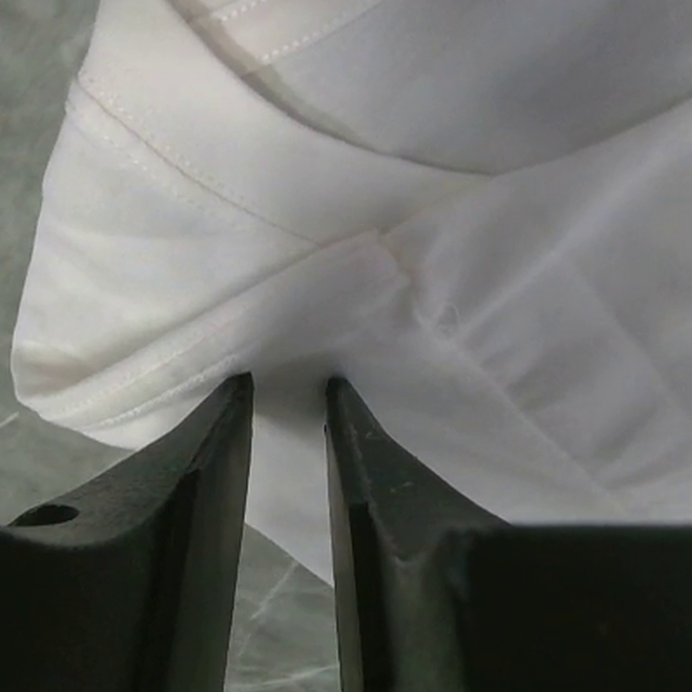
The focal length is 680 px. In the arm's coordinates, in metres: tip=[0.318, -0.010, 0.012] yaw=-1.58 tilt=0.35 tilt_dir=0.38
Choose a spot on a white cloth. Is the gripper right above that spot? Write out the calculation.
White cloth: at (512, 160)
Going straight down, the gripper lands at: (291, 380)
Offset right in the image ≈ 0.042 m
Offset up in the image ≈ 0.053 m
Image right, in the arm's axes = (cos(yaw), sin(yaw)) = (cos(-1.58), sin(-1.58)) = (-0.009, -1.000)
Image up, in the arm's axes = (-sin(yaw), cos(yaw)) = (1.000, -0.009)
Move = offset right × image right + offset up × image up = 0.042 × (-0.009, -1.000) + 0.053 × (1.000, -0.009) = (0.053, -0.042) m
Goal = tip + move = (0.318, -0.010) + (0.053, -0.042) = (0.371, -0.052) m
Length of the move = √(0.053² + (-0.042)²) = 0.068 m
Lined up (within 0.02 m)? 0.068 ≥ 0.02, so no
